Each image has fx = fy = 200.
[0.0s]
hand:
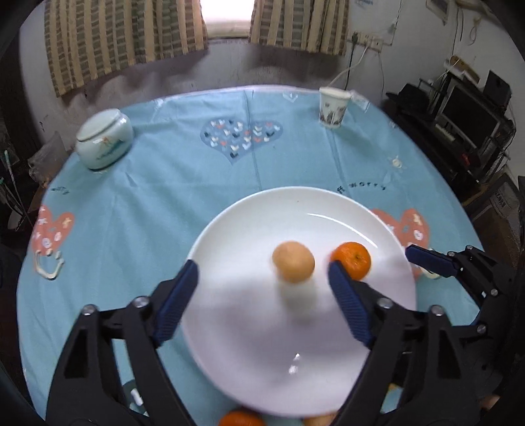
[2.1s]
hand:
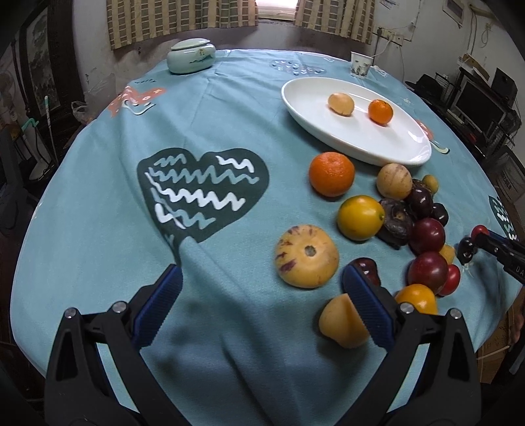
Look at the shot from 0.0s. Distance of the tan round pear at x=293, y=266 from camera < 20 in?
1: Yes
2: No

1

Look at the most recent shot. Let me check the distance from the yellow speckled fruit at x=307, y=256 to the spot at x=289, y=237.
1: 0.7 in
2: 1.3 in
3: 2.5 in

1

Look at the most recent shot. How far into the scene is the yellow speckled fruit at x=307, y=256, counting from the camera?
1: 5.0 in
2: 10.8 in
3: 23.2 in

1

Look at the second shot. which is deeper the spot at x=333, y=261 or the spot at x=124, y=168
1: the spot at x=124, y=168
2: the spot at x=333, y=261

1

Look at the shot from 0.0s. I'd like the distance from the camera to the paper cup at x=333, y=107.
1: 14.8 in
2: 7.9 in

1

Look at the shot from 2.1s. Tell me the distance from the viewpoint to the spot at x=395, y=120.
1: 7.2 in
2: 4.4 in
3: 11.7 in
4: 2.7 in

3

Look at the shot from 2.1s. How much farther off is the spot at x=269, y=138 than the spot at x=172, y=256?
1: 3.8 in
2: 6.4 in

1

